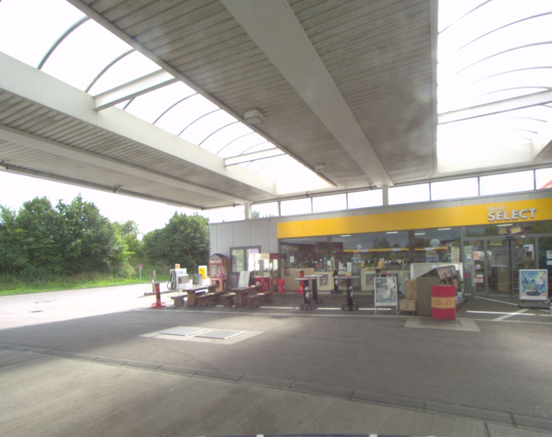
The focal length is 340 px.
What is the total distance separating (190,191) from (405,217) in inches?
365

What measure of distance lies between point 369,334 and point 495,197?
9.30 metres

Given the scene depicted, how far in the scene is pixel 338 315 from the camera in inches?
423

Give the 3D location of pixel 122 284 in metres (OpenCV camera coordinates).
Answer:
(-14.45, 6.17, 30.07)

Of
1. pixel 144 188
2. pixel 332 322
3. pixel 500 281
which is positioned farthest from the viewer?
pixel 500 281

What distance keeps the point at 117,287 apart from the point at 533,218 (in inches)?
1121

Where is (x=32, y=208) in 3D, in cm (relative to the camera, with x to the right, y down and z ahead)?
(-2162, -82, 2899)

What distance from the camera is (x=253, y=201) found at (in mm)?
18057

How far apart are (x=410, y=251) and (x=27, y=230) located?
32.4 meters

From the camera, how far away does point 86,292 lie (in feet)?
79.4

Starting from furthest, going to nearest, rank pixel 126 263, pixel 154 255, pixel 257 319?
pixel 154 255
pixel 126 263
pixel 257 319

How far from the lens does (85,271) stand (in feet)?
103

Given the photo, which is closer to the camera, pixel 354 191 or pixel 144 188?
pixel 144 188

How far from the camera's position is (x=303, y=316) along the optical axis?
10.9 m

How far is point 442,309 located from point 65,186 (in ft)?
44.5

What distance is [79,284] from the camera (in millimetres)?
28536

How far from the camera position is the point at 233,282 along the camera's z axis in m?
18.3

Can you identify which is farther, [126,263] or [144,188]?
[126,263]

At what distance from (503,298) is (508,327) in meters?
5.73

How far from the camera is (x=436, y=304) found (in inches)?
343

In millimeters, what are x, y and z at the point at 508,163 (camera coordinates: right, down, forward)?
(8476, -1902, 13161)

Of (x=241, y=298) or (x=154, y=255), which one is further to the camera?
(x=154, y=255)

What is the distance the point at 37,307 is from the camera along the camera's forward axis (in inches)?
682
